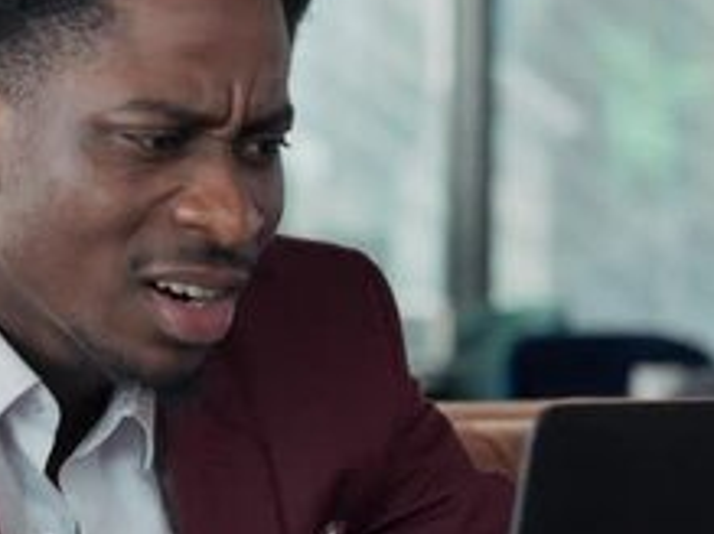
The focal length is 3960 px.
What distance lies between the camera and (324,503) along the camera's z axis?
2.53 meters

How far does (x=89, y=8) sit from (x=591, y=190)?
7.99 meters

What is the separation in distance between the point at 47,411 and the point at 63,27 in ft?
0.81

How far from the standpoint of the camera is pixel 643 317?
33.9 ft

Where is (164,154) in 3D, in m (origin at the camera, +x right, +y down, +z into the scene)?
(-0.11, -0.07, 2.29)

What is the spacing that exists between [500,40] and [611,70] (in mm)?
329

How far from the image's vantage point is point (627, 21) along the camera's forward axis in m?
10.3

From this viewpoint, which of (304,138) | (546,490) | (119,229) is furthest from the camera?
(304,138)

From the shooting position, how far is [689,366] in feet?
28.7

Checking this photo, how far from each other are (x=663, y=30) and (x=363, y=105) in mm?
881

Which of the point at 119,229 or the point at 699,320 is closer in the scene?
the point at 119,229

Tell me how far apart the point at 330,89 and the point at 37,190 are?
24.8 feet

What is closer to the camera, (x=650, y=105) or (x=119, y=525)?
(x=119, y=525)

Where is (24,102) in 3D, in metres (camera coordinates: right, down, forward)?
(-0.20, -0.10, 2.36)

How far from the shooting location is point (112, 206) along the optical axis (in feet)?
7.52

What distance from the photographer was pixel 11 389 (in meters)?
2.39

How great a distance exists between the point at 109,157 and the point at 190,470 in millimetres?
245

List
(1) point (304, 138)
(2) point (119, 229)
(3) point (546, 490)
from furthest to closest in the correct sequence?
1. (1) point (304, 138)
2. (2) point (119, 229)
3. (3) point (546, 490)

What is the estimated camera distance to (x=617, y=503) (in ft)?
5.72

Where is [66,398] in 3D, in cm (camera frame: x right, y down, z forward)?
(-18, 8, 243)

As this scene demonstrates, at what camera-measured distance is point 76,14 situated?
91.8 inches

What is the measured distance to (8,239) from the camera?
2380 millimetres

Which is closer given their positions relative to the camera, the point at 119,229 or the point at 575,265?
the point at 119,229
